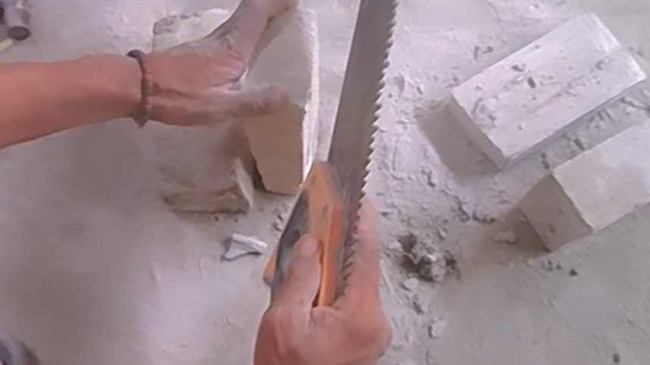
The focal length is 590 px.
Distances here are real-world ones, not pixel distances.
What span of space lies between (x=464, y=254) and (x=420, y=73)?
0.22 metres

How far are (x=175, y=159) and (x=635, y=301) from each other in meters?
0.47

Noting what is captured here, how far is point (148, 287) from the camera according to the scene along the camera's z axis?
59.3 centimetres

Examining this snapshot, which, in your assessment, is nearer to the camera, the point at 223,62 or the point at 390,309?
the point at 223,62

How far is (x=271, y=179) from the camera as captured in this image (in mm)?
601

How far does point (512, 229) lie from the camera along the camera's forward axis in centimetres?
61.4

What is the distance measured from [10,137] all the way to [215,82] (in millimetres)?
145

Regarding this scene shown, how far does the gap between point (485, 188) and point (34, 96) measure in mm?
445

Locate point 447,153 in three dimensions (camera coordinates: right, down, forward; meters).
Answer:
(0.134, -0.032, 0.648)

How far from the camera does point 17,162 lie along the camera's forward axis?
2.098 feet

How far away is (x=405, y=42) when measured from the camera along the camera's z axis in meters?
0.71

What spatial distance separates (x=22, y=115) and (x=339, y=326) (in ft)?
0.79

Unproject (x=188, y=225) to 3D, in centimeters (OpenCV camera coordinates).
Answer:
(-14.3, 4.4, 61.4)

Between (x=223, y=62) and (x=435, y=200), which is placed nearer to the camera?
(x=223, y=62)

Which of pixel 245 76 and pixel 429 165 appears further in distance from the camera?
pixel 429 165

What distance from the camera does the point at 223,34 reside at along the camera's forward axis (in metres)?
0.46

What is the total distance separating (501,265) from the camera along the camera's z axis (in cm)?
60.2

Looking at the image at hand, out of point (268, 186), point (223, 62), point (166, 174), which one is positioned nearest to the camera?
point (223, 62)

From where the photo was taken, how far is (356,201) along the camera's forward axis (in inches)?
14.59

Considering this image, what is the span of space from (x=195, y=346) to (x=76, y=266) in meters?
0.15

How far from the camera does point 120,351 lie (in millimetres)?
573

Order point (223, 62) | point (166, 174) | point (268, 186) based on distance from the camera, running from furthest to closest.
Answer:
point (268, 186) > point (166, 174) > point (223, 62)

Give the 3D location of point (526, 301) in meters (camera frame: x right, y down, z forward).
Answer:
(0.199, 0.116, 0.590)
